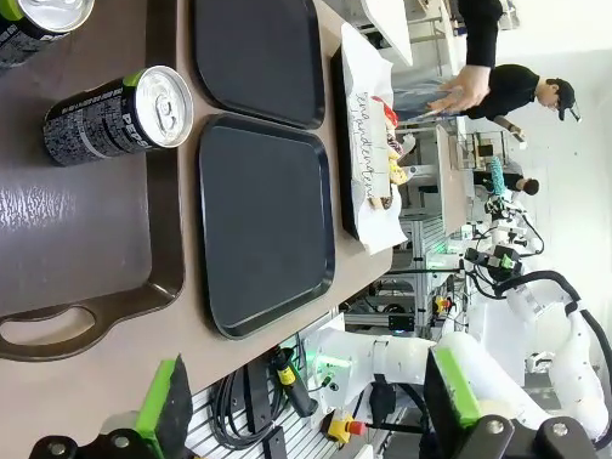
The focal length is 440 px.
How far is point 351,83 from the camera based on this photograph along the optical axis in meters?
0.773

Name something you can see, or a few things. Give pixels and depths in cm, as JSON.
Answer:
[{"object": "cans", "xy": [119, 118], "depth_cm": 24.1}]

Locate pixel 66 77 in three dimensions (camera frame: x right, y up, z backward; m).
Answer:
(-0.196, 0.124, -0.308)

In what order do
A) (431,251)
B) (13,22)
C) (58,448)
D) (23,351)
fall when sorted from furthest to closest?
(431,251) → (23,351) → (13,22) → (58,448)

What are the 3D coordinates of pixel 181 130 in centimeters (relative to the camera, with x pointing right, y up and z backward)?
(-7.9, 6.3, -26.9)

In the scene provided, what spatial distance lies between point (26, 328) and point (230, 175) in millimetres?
302

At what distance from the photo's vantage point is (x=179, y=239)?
39.9 cm

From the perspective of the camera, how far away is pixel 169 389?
0.423ft

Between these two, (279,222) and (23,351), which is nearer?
(23,351)

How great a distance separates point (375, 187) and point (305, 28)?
1.103ft

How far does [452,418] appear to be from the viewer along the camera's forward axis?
110 mm

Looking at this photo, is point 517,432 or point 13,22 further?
point 13,22

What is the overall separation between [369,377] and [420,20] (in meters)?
3.027

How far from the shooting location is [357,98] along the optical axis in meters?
0.800

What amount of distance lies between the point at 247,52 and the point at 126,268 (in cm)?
33.7

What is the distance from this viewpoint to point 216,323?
0.462 m

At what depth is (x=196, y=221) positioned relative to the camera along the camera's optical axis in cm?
46.1

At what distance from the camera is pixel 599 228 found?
371.0cm
